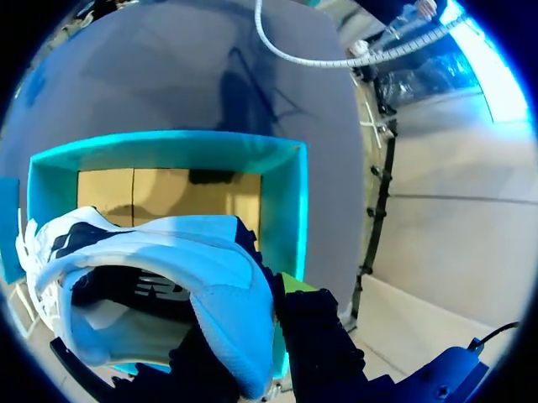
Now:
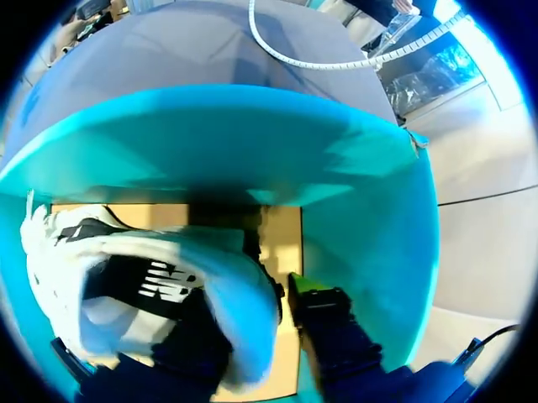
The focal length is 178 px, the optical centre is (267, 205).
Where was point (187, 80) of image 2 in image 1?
[191, 81]
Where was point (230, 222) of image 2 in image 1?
[216, 181]
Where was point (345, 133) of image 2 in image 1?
[255, 144]
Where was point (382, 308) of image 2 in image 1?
[286, 226]
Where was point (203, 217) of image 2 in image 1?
[200, 177]
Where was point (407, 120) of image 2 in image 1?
[397, 112]
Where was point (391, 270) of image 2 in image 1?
[288, 204]
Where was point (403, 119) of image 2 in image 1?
[394, 111]
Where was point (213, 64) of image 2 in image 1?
[211, 68]
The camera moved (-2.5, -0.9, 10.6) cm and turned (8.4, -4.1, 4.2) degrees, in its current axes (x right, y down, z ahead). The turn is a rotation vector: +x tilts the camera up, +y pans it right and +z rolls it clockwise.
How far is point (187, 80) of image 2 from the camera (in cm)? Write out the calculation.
Match in image 1: (191, 81)
Lens distortion: too large to triangulate
Depth ≈ 17.6 cm
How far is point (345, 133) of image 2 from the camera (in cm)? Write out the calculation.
Match in image 1: (255, 144)
Lens distortion: too large to triangulate
Depth ≈ 4.5 cm
